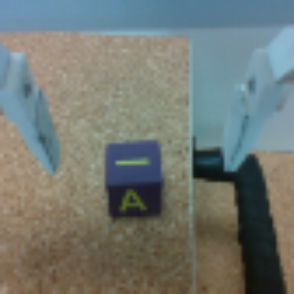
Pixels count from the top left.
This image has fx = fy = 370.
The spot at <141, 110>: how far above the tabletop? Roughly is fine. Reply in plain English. Its height is 0 in.
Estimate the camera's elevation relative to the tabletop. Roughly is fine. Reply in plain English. The camera is at 8 in.
